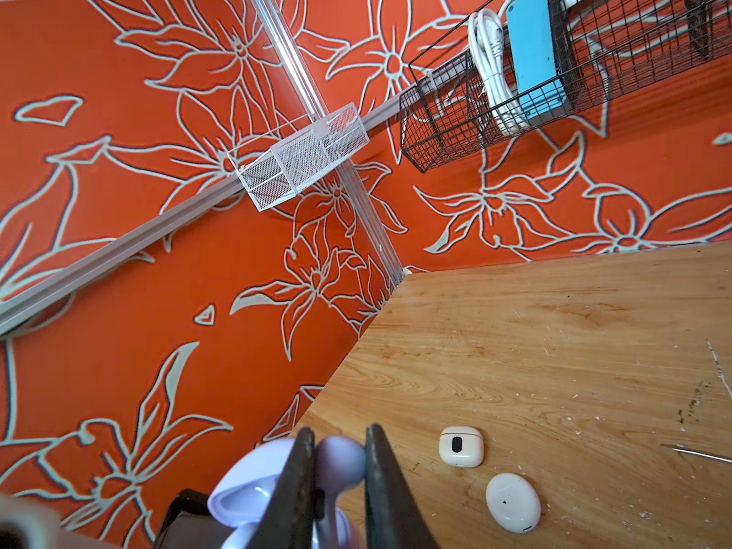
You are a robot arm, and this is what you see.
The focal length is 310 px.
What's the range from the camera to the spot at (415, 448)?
approximately 44.9 centimeters
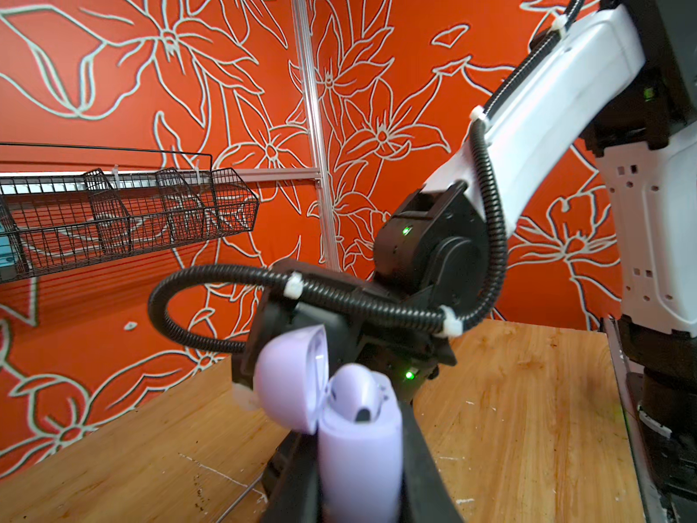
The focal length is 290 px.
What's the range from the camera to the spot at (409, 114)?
approximately 76.6 centimeters
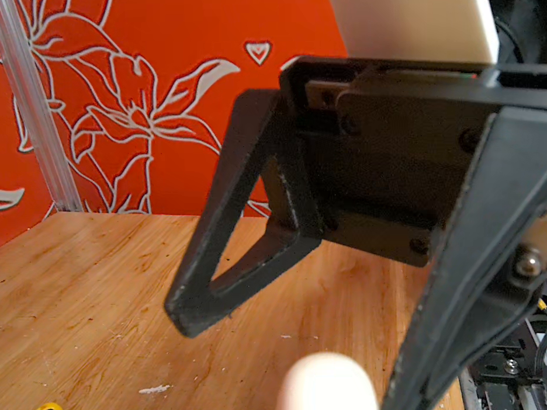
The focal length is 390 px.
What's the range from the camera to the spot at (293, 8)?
approximately 65.9 centimeters
